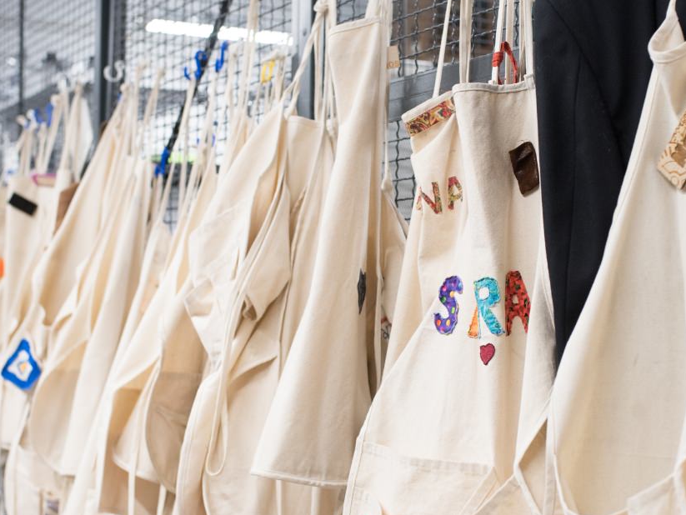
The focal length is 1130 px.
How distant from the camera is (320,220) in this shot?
1.46m

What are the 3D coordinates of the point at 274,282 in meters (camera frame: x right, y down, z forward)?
(-0.09, 0.03, 1.51)

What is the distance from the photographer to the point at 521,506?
3.53ft

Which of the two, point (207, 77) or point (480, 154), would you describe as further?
point (207, 77)

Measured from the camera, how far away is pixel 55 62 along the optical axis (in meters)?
3.14

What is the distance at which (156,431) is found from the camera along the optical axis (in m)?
1.69

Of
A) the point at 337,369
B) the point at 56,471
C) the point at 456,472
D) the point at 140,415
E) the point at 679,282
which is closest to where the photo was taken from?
the point at 679,282

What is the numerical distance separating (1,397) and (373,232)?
1.61 m

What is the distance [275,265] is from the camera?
151 cm

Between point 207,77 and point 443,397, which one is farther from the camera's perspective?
point 207,77

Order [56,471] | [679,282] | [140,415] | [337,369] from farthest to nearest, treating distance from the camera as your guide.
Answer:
[56,471] → [140,415] → [337,369] → [679,282]

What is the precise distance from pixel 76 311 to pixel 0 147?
1475mm

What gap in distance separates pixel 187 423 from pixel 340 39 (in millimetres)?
627

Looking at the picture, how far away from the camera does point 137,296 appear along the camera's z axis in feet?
6.61

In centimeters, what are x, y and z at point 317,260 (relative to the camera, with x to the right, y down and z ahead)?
(-3, 0, 140)

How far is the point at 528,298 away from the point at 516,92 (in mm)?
217

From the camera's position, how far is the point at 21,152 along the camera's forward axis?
314cm

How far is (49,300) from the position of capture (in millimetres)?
2550

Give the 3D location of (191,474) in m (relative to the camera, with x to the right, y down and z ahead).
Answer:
(-0.20, 0.29, 1.53)

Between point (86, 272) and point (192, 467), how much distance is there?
0.85 metres

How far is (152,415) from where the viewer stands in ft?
5.53

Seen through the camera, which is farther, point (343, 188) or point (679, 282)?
point (343, 188)

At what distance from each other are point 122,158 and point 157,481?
845mm
